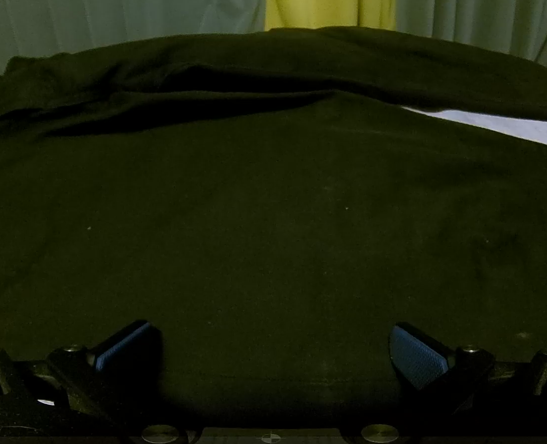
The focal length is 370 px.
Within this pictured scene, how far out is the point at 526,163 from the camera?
21.6 cm

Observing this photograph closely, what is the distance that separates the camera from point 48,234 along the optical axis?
0.175 m

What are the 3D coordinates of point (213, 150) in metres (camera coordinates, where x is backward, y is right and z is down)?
(-0.222, -0.035, -0.043)

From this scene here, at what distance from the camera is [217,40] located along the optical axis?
25.2cm

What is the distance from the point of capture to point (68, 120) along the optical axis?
0.802ft

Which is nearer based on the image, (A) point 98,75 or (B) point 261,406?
(B) point 261,406

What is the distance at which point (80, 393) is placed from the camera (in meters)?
0.072

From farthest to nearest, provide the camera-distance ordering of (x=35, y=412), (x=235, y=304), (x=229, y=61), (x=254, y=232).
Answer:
(x=229, y=61), (x=254, y=232), (x=235, y=304), (x=35, y=412)

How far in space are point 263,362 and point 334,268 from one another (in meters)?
0.055

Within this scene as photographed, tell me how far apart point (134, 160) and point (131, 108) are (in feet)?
0.156

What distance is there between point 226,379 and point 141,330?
33 mm

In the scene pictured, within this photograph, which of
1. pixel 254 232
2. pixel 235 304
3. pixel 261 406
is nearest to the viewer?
pixel 261 406

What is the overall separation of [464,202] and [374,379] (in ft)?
0.388

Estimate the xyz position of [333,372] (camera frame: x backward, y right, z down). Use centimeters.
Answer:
(-12.0, 2.0, 5.1)

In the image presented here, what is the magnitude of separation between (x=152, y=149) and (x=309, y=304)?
0.143 m

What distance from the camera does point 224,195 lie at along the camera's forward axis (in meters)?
0.192

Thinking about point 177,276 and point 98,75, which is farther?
point 98,75

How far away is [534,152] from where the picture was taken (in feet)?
0.740

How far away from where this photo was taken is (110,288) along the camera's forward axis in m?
0.144

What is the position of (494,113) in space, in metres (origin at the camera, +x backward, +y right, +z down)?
(-0.269, 0.184, -0.093)

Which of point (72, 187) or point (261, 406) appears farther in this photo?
point (72, 187)

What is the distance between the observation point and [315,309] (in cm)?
14.4

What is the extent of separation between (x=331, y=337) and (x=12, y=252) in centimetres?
16.4
